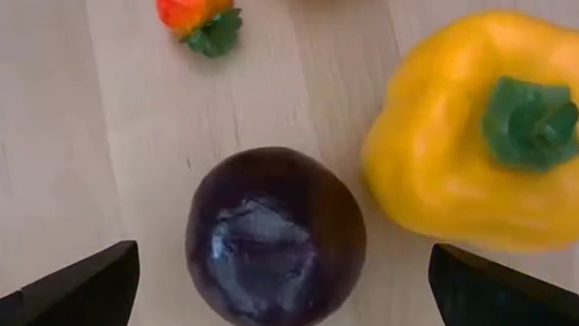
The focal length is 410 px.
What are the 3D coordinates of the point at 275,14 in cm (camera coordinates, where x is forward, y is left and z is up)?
(19.7, 0.7, 7.0)

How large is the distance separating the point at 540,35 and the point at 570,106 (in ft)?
0.10

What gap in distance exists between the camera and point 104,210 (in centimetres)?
17.5

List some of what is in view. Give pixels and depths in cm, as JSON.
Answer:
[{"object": "yellow pepper", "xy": [504, 130], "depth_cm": 12.1}, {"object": "small tomato", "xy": [196, 0], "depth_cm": 16.3}]

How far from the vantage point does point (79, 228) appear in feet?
0.56

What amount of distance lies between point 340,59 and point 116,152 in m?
0.11

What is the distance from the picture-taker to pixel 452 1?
0.688 feet

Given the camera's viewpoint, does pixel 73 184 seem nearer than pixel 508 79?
No

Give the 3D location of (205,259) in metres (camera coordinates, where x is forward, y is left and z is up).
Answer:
(0.138, 0.030, -0.034)

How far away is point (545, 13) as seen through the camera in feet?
0.70

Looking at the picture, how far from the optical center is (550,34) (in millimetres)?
131

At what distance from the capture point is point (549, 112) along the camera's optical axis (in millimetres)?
117

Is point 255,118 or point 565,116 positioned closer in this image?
point 565,116

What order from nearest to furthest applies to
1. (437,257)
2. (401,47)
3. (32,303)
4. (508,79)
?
(32,303)
(437,257)
(508,79)
(401,47)

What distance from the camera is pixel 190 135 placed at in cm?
18.4

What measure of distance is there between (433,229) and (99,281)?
10.1 cm

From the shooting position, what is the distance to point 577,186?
125 mm
